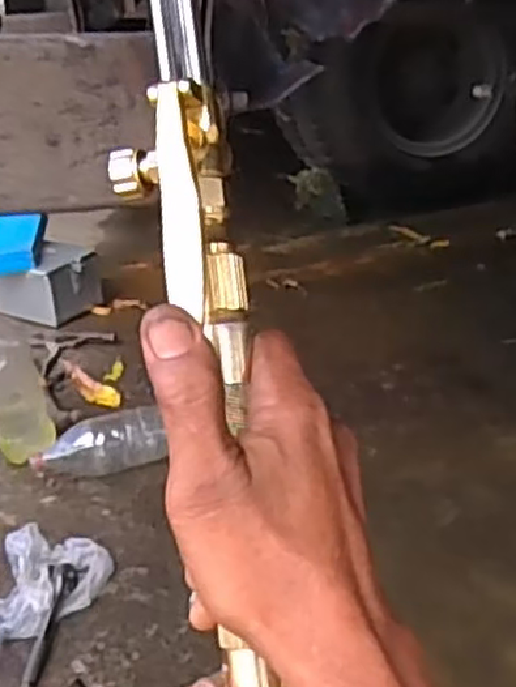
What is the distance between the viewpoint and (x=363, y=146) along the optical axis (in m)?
2.488

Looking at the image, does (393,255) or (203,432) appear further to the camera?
(393,255)

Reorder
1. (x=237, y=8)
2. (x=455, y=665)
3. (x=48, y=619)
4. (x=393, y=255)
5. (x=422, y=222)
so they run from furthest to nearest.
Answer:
1. (x=422, y=222)
2. (x=393, y=255)
3. (x=48, y=619)
4. (x=455, y=665)
5. (x=237, y=8)

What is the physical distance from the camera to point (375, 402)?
1.637m

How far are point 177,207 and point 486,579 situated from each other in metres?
0.947

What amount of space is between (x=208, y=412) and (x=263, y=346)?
0.186ft

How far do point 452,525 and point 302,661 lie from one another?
3.370 ft

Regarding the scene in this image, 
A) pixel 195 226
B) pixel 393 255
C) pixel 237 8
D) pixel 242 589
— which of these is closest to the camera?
pixel 242 589

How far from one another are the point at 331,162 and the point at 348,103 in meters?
0.172

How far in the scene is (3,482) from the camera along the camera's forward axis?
149.9 centimetres

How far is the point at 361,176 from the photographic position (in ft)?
8.272

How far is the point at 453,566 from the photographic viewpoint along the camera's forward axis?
1.199 meters

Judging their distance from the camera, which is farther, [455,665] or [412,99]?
[412,99]

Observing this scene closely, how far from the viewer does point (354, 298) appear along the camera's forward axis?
81.71 inches

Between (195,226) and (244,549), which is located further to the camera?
(195,226)

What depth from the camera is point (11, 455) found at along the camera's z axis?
59.57 inches

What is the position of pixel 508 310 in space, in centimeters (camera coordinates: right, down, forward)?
(54.6, -7.3, 189.3)

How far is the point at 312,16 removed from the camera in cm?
54.9

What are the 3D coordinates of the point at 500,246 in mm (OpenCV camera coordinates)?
(624, -250, 2230)

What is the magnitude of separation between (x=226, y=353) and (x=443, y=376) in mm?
1351

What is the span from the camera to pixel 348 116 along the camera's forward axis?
8.060 feet

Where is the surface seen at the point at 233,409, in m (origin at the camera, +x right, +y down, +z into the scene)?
(-0.010, 0.026, 0.356)

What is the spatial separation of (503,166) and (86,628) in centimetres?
180.4
